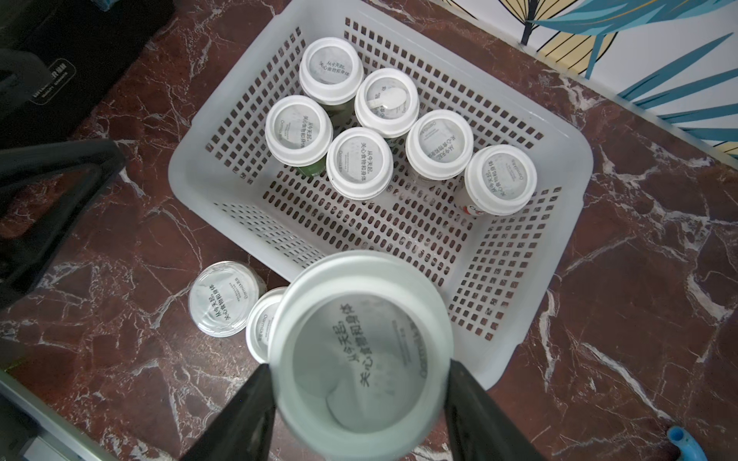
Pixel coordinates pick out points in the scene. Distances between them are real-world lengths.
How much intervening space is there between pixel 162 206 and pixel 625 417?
0.630 metres

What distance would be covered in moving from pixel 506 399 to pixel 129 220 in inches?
20.42

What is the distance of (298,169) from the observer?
0.330 m

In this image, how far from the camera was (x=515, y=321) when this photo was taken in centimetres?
22.8

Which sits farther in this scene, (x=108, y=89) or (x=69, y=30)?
(x=108, y=89)

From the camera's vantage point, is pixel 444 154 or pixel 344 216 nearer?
pixel 444 154

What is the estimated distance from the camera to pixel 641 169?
0.368 m

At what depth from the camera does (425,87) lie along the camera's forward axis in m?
0.301

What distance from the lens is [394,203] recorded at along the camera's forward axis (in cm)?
34.4

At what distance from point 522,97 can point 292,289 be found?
290 mm

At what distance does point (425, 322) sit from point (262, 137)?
29.4 centimetres

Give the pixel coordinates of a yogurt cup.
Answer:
(362, 339)

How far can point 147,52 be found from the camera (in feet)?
1.247

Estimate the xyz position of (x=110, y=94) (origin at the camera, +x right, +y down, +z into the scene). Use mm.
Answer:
(-358, -174, 367)

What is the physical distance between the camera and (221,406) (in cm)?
30.2

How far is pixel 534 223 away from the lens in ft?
0.875

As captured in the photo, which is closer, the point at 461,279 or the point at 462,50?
the point at 461,279

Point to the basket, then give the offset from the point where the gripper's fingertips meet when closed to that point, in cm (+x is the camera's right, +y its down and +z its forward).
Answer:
(560, 131), offset (19.9, -14.0, 16.6)

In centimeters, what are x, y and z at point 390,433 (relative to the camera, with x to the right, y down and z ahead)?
(1.0, 6.7, 9.0)
